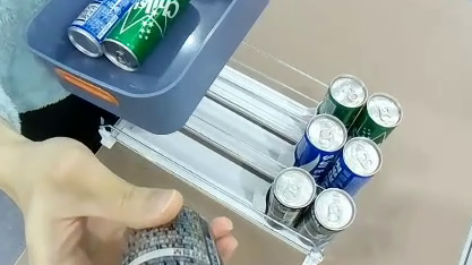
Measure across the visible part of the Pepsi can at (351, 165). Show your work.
Real size ~ 4.5 cm
Endpoints: (338, 157), (369, 177)
Apparent size = sqrt((369 - 338)**2 + (177 - 157)**2) = 37 px
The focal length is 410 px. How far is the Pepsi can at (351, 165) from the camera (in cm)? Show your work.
Depth = focal length * real size / apparent size = 410 * 4.5 / 37 = 49.9 cm
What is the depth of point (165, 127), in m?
0.429
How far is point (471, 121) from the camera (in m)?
0.636
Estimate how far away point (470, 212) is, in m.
0.575
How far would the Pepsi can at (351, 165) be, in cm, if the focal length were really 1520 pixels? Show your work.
Depth = focal length * real size / apparent size = 1520 * 4.5 / 37 = 184.9 cm
